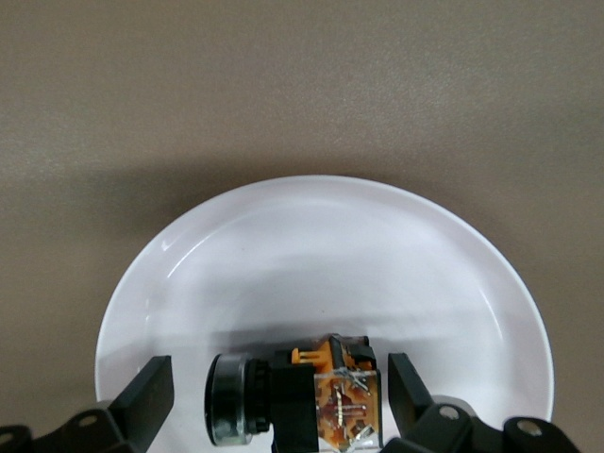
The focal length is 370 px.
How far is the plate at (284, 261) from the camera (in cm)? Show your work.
Real size: about 17.3 cm
Edges: (102, 325), (528, 292)
Apparent size = sqrt((528 - 102)^2 + (325 - 292)^2) = 427 px
Depth = focal length * real size / apparent size = 370 * 17.3 / 427 = 15.0 cm
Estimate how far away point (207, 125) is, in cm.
15.0
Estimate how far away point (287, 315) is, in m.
0.17
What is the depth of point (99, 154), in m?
0.15
